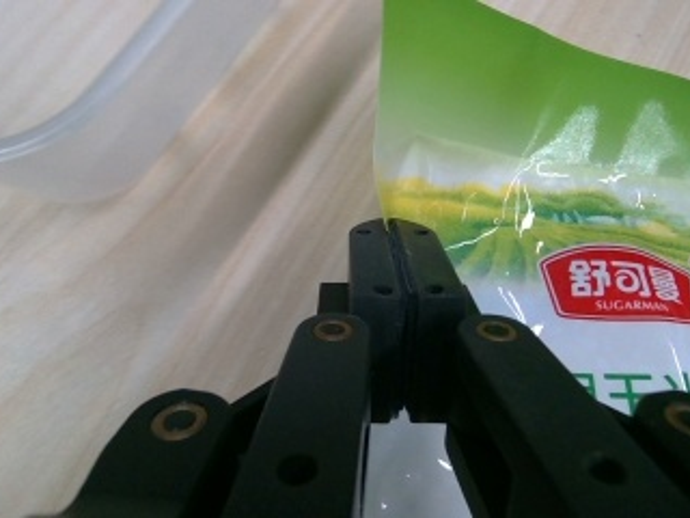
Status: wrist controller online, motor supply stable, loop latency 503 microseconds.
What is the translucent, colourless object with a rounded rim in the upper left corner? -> It appears to be a plastic container, only part of which is visible.
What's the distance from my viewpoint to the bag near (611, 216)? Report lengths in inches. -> 4.7
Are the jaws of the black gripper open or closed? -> The jaws of the gripper are closed, or very nearly so.
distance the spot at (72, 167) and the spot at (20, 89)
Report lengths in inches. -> 1.5
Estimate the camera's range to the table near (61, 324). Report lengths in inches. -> 4.7
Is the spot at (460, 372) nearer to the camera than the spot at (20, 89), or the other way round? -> spot at (460, 372)
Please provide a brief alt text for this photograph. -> A black gripper is positioned over a wood-grain surface beside printed packaging and a translucent plastic item.
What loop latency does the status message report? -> 503 microseconds
